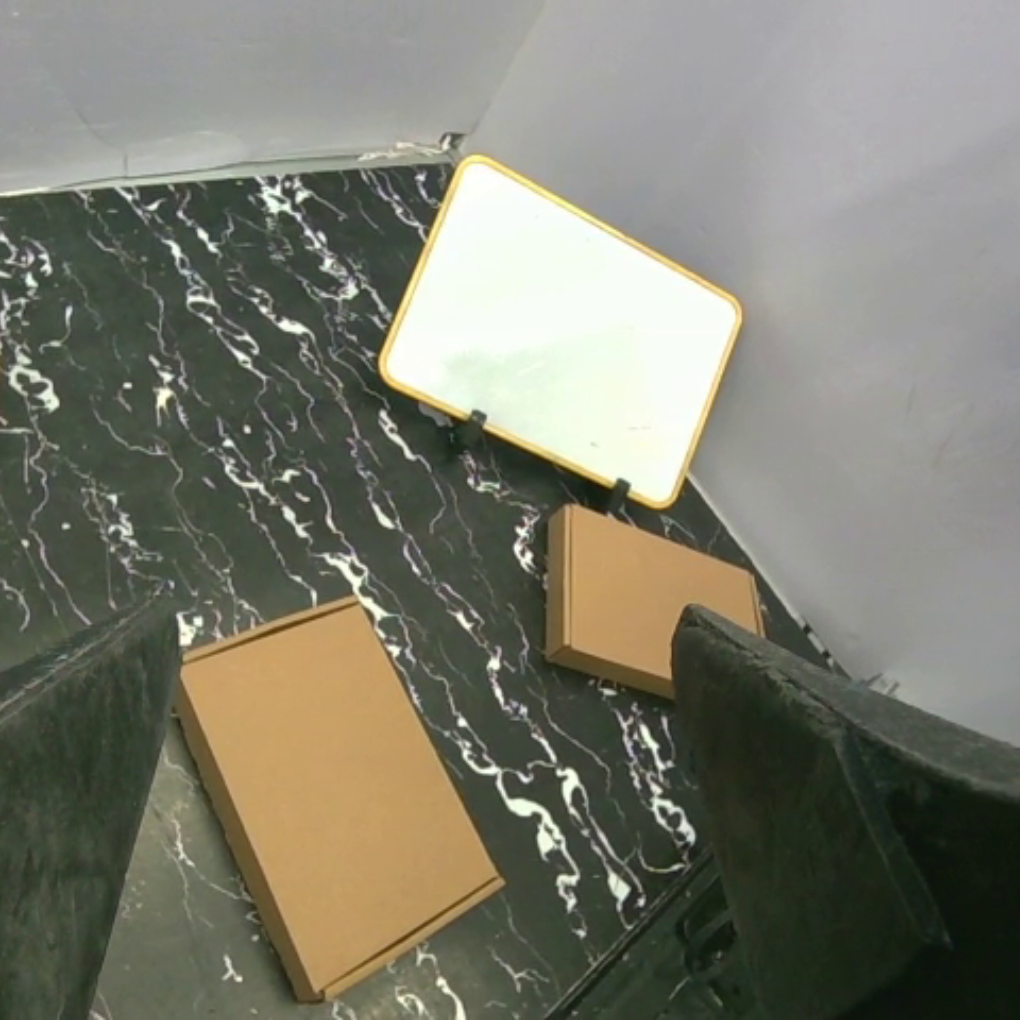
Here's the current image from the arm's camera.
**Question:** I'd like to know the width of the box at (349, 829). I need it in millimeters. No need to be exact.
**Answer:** 133

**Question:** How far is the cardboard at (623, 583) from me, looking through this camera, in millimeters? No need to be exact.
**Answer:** 681

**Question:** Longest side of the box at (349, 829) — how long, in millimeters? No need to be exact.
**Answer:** 202

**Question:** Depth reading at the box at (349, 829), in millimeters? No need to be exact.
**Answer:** 479

